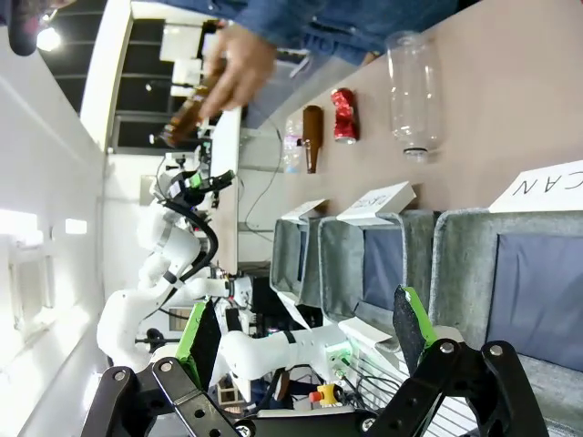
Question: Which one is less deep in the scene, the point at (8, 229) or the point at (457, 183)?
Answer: the point at (457, 183)

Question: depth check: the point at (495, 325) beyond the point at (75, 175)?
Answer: no

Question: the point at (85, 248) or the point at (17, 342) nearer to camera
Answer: the point at (17, 342)

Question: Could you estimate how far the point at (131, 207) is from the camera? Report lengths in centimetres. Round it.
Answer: about 534 cm

